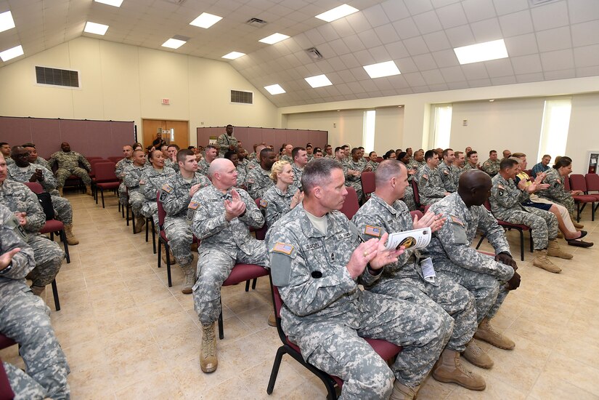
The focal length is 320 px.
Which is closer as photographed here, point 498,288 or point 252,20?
point 498,288

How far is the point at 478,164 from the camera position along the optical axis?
8930mm

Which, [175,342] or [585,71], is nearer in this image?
[175,342]

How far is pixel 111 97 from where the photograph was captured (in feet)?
35.8

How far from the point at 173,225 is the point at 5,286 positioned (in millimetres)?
1568

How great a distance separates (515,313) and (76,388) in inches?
133

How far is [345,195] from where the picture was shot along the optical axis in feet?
5.38

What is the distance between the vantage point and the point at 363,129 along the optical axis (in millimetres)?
12875

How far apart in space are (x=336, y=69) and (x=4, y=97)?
9.98 meters

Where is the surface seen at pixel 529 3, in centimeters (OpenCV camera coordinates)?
(452, -385, 627)

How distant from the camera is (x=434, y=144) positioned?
1083 centimetres

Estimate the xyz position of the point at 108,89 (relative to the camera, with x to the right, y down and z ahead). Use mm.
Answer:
(-6477, -3731, 10844)

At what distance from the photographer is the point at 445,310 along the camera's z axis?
78.0 inches

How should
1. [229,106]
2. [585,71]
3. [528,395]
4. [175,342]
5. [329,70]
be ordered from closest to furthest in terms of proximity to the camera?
[528,395]
[175,342]
[585,71]
[329,70]
[229,106]

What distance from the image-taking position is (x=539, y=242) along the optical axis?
3.89m

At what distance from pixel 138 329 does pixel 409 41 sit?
8.91 meters

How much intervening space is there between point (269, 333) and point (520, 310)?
2.28 meters

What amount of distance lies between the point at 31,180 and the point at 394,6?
26.2ft

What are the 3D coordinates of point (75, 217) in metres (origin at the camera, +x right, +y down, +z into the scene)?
(-4.05, 0.32, 5.79)

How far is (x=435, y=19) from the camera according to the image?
7.46 meters

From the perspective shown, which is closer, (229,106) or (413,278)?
(413,278)

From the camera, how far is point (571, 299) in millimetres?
3100

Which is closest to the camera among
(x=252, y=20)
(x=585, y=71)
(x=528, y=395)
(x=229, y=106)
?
(x=528, y=395)
